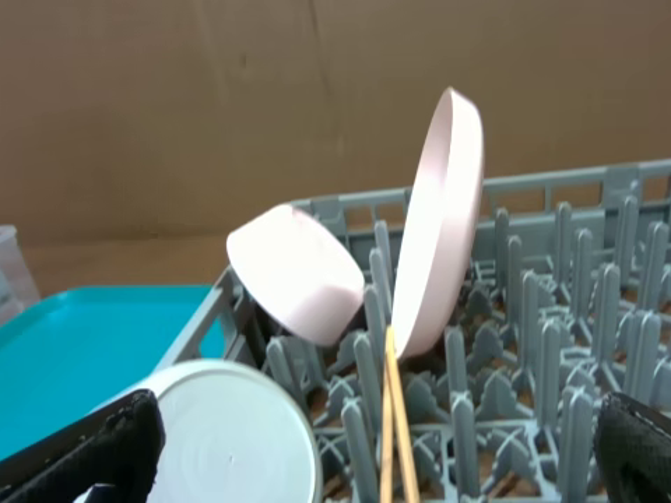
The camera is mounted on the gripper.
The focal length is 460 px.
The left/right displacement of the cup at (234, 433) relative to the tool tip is 6 centimetres to the left.
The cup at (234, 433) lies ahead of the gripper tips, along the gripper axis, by 8 centimetres.
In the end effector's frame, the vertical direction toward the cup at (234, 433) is down.
